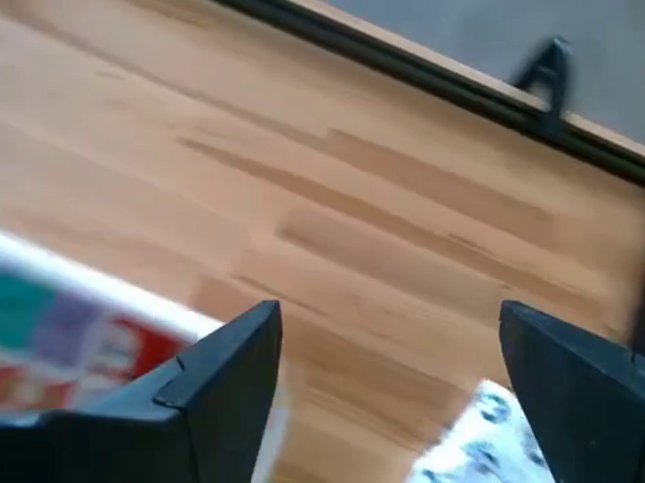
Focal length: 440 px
Operator: Determine the distance from the spot at pixel (554, 81) to the spot at pixel (460, 177).
a) 0.075 meters
b) 0.121 meters
c) 0.194 meters
d) 0.047 meters
Robot: b) 0.121 meters
Operator: distance from camera to the spot at pixel (597, 228)?
a) 0.684 meters
b) 0.398 meters
c) 0.232 meters
Robot: b) 0.398 meters
Operator: Estimate depth: the spot at pixel (370, 379).
a) 0.140 meters
b) 0.228 meters
c) 0.373 meters
d) 0.608 meters
Robot: c) 0.373 meters
Operator: Is the separation between the spot at pixel (265, 243) and the camera under 0.2 meters?
a) Yes
b) No
Robot: b) No
Operator: Checking: how far is the spot at pixel (285, 325) from my camera right now?
a) 0.250 meters
b) 0.574 meters
c) 0.165 meters
d) 0.379 meters
Robot: d) 0.379 meters
Operator: Is the separation between the spot at pixel (460, 177) and the camera under 0.2 meters?
a) Yes
b) No
Robot: b) No
Operator: What depth does the camera see the spot at pixel (11, 51) at?
a) 0.416 meters
b) 0.637 meters
c) 0.272 meters
Robot: a) 0.416 meters
